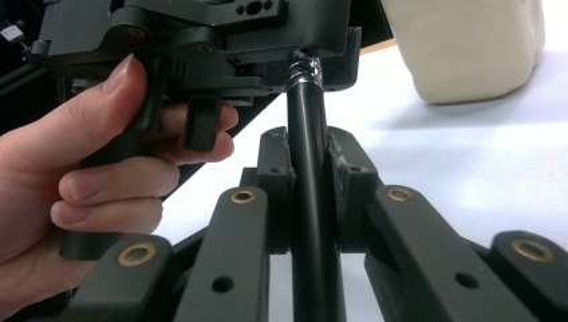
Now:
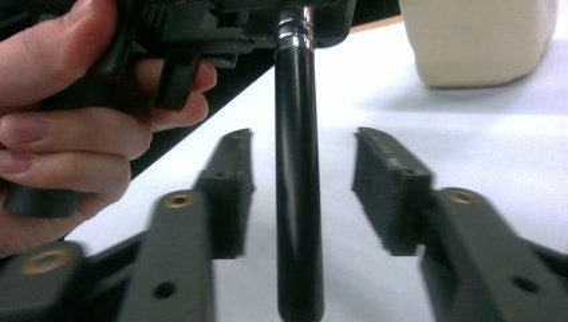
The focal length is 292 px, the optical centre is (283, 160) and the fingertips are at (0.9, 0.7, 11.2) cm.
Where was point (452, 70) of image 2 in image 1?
[449, 87]
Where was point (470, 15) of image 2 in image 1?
[458, 36]
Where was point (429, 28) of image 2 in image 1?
[422, 51]
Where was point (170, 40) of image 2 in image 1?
[192, 88]
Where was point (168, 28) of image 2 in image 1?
[188, 77]
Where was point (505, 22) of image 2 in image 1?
[492, 40]
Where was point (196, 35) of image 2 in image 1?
[216, 83]
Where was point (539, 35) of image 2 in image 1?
[527, 49]
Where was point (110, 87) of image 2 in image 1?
[139, 135]
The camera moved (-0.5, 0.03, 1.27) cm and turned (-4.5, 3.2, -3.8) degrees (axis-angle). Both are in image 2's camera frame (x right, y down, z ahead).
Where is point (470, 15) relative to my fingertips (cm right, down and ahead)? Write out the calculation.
Same point in image 1: (458, 36)
Lens distortion: small
Corrected for the turn = (458, 36) rotated by (4.5, -3.2, 3.8) degrees = (451, 24)
Disparity in x = 451 − 470 = -19 px
Pixels from centre = 451 − 283 = 168 px
Depth = (focal length × move right − pixels from centre × move ahead) / disparity = (292 × (-0.5) − 168 × 1.27) / (-19) = (-146 − 213.36) / (-19) = -359.36 / (-19) = 18.9 cm
Right of the camera ≈ 12.3 cm
Down from the camera ≈ -9.5 cm
From the fingertips = (right, down, depth) − fingertips = (12.3, -9.5, 18.9) − (0.9, 0.7, 11.2) = (11.4, -10.2, 7.7) cm
Between the fingers? no
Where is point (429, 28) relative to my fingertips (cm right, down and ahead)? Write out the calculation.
Same point in image 1: (422, 51)
Lens distortion: small
Corrected for the turn = (422, 51) rotated by (4.5, -3.2, 3.8) degrees = (414, 36)
Disparity in x = 414 − 429 = -15 px
Pixels from centre = 414 − 283 = 131 px
Depth = (focal length × move right − pixels from centre × move ahead) / disparity = (292 × (-0.5) − 131 × 1.27) / (-15) = (-146 − 166.37) / (-15) = -312.37 / (-15) = 20.8 cm
Right of the camera = (x − centre x) × depth / focal length = (429 − 283) × 20.8 / 292 = 10.4 cm
Down from the camera = (y − centre y) × depth / focal length = (28 − 160) × 20.8 / 292 = -9.4 cm
From the fingertips = (right, down, depth) − fingertips = (10.4, -9.4, 20.8) − (0.9, 0.7, 11.2) = (9.5, -10.1, 9.6) cm
Between the fingers? no
